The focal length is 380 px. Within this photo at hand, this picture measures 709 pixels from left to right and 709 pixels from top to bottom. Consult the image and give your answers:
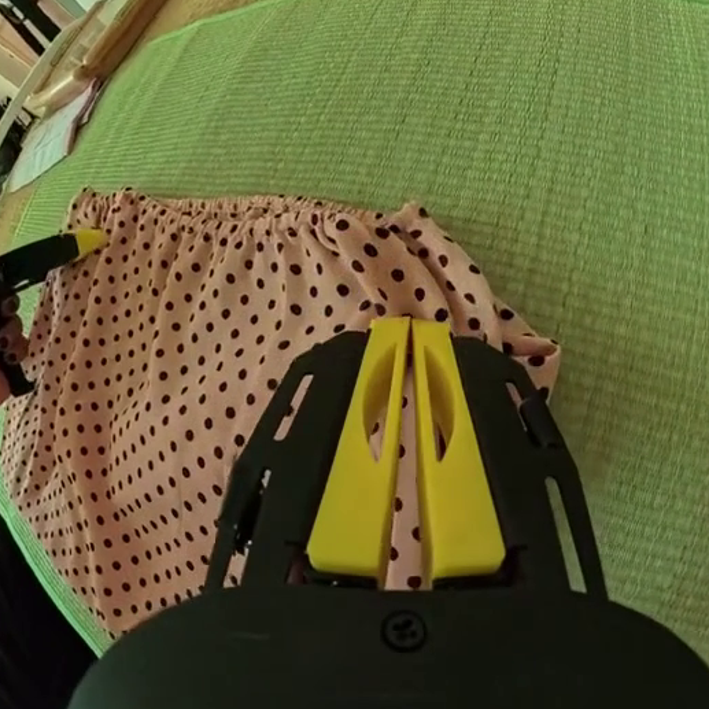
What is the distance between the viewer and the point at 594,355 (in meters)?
0.174

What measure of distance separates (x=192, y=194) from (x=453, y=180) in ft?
0.795

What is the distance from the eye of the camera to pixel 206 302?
0.903 feet

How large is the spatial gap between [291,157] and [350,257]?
13.5 centimetres

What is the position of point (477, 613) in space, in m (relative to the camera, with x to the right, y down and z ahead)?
(0.017, 0.038, 0.047)

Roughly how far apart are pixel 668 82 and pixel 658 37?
0.057 meters

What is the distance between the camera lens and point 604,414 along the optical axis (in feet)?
0.549

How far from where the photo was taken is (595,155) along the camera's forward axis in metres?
0.187

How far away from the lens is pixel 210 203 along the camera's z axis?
29.9 cm

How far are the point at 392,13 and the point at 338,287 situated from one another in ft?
0.939

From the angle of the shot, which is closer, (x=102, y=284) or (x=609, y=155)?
(x=609, y=155)

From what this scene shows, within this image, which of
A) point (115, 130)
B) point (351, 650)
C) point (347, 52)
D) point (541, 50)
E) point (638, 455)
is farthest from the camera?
point (115, 130)

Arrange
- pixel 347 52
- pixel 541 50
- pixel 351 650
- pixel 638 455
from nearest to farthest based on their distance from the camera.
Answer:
pixel 351 650 → pixel 638 455 → pixel 541 50 → pixel 347 52

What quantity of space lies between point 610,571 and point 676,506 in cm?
4.7

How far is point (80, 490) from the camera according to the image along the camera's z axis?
276 millimetres

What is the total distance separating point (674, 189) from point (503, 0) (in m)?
0.231

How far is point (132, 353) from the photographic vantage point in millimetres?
312

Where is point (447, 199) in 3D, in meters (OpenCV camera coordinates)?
(0.057, -0.097, 0.224)

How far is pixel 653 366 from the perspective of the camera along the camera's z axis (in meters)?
0.159

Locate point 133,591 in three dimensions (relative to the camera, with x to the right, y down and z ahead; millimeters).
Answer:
(-185, 192, 256)

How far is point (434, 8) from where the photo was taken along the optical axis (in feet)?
0.834

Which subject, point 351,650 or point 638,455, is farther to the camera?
point 638,455
